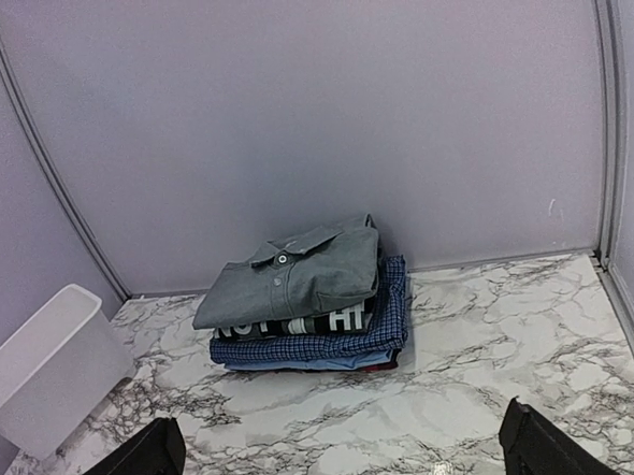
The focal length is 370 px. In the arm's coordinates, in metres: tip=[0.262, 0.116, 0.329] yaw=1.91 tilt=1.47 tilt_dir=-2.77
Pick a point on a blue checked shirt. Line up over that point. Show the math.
Blue checked shirt: pixel (387, 333)
Where the gripper would land: below the image
Error right in the image ≈ 0.001 m
Error up in the image ≈ 0.286 m
Image right, in the arm's axes = (cos(yaw), sin(yaw)) = (cos(1.91), sin(1.91)) = (-0.333, 0.943)
Image up, in the arm's axes = (-sin(yaw), cos(yaw)) = (-0.943, -0.333)
Move = error right * image right + error up * image up = 0.001 * (-0.333, 0.943) + 0.286 * (-0.943, -0.333) = (-0.270, -0.094) m
Target = tip + move = (0.262, 0.116) + (-0.270, -0.094) = (-0.008, 0.022) m
Distance to move = sqrt((-0.270)^2 + (-0.094)^2) = 0.286 m
Lined up before moving (within 0.02 m)? 0.286 >= 0.02, so no
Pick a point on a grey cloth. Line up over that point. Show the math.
Grey cloth: pixel (320, 271)
Where the gripper would land: below the image
Error right in the image ≈ -0.065 m
Error up in the image ≈ 0.348 m
Image right, in the arm's axes = (cos(yaw), sin(yaw)) = (cos(1.91), sin(1.91)) = (-0.333, 0.943)
Image up, in the arm's axes = (-sin(yaw), cos(yaw)) = (-0.943, -0.333)
Move = error right * image right + error up * image up = -0.065 * (-0.333, 0.943) + 0.348 * (-0.943, -0.333) = (-0.307, -0.177) m
Target = tip + move = (0.262, 0.116) + (-0.307, -0.177) = (-0.045, -0.061) m
Distance to move = sqrt((-0.307)^2 + (-0.177)^2) = 0.354 m
Lined up before moving (within 0.02 m)? 0.354 >= 0.02, so no
